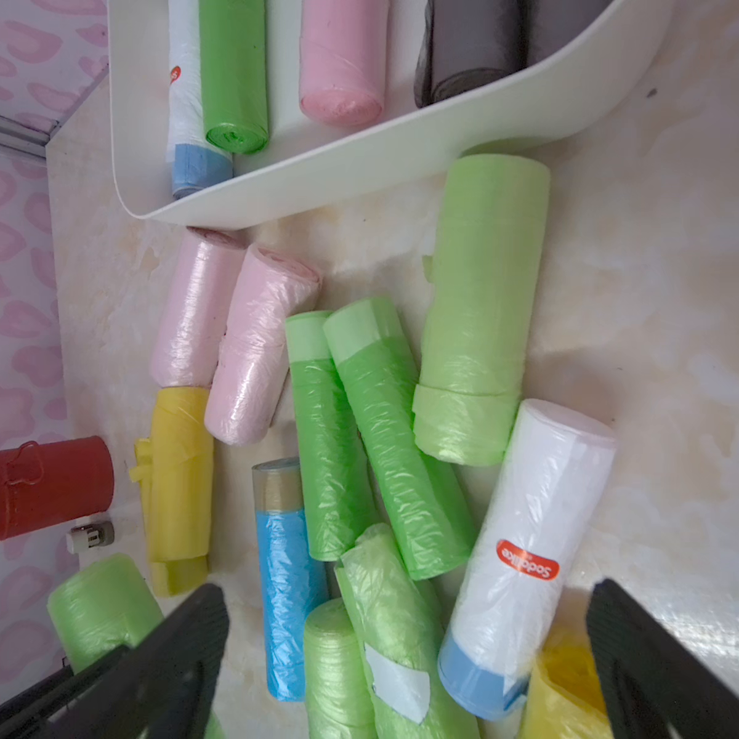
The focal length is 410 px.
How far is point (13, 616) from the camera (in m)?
0.59
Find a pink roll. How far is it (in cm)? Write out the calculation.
Pixel: (345, 26)
Edge pixels: (300, 60), (385, 64)
Span in the image = √((385 - 300)² + (64 - 60)²) = 85 px
True span ≈ 4.8 cm
Depth = focal length × true span / span in the image = 410 × 4.8 / 85 = 23.2 cm
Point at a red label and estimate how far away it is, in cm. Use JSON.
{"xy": [521, 560], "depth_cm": 18.9}
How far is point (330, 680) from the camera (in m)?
0.25
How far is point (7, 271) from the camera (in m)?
0.61
